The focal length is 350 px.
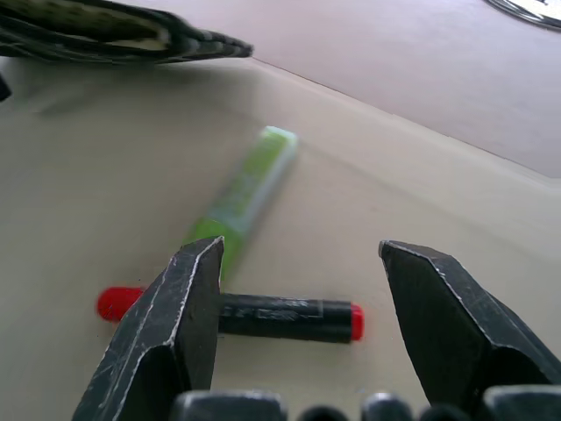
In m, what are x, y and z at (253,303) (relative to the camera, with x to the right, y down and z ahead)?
(-0.009, 0.038, 0.141)

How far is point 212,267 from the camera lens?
8.4cm

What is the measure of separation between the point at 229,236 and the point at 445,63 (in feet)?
0.626

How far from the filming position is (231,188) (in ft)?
0.580

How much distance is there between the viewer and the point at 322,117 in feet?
0.662

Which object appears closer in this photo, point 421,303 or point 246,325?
point 421,303

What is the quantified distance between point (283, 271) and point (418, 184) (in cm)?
8.5

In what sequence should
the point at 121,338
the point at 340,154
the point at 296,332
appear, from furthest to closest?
the point at 340,154 > the point at 296,332 > the point at 121,338

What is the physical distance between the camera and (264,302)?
0.142 metres

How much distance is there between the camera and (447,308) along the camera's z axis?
6.9 centimetres

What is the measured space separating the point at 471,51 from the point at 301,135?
150 millimetres

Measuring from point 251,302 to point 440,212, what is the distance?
101mm

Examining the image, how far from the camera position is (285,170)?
0.181 m

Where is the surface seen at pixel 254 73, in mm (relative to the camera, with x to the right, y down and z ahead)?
(-14, -89, 223)

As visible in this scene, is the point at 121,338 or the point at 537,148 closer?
the point at 121,338

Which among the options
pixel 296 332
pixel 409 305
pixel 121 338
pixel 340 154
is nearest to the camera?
pixel 121 338

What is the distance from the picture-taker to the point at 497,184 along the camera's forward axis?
0.583 ft

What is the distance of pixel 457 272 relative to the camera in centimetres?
7.2

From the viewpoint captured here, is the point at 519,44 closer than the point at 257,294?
No

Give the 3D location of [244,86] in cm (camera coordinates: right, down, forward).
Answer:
(-2.0, -7.9, 21.7)

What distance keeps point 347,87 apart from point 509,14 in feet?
0.515

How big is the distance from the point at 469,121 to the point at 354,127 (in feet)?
0.226

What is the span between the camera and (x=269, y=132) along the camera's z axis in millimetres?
194
